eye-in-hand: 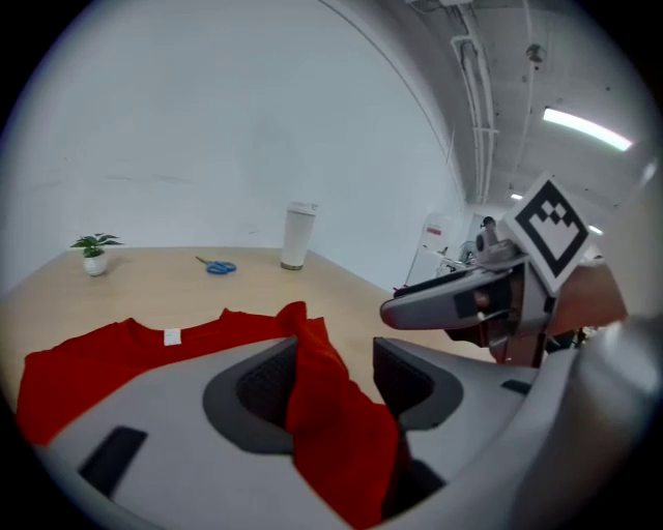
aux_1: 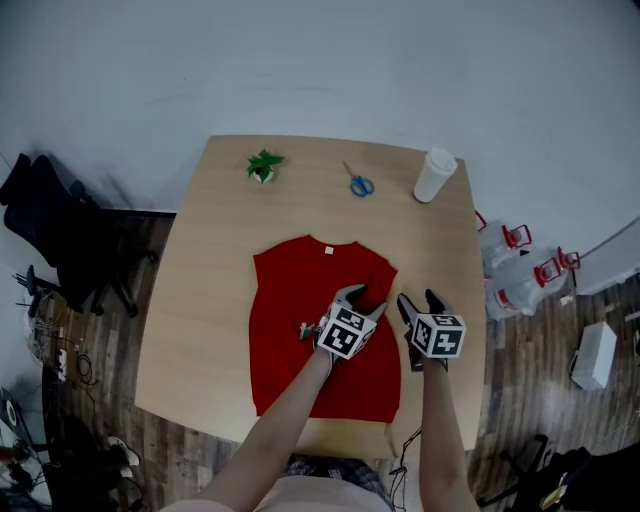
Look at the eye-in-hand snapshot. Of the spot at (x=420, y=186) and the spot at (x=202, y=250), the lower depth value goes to the spot at (x=202, y=250).
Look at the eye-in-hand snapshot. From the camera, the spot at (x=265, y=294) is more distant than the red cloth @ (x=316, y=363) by 0.14 metres.
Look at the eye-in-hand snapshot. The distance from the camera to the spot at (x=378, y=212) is 1.04 metres.
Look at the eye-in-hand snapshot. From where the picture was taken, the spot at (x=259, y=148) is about 0.45 metres away.
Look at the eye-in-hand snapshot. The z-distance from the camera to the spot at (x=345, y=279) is 0.48 metres.
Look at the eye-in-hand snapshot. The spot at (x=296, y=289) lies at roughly 0.35 metres from the camera.
